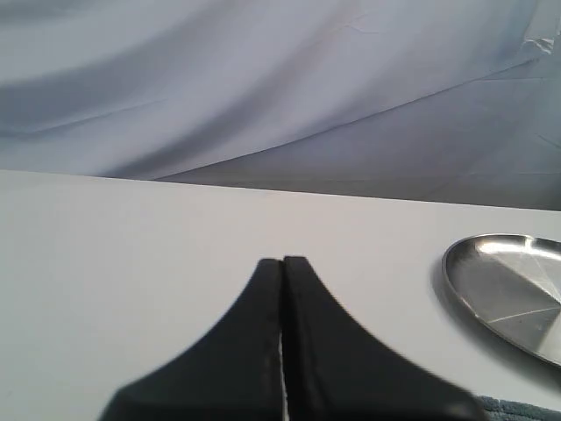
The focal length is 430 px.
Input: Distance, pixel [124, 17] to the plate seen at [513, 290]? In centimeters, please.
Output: Approximately 90.7 cm.
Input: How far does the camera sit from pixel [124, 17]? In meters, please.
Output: Approximately 0.957 m.
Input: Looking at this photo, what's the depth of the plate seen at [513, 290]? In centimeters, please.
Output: Approximately 48.5 cm.
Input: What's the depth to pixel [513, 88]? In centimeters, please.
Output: Approximately 99.3 cm.
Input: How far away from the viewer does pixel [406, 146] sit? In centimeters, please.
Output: Approximately 105.6 cm.
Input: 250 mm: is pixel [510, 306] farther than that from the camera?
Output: Yep.
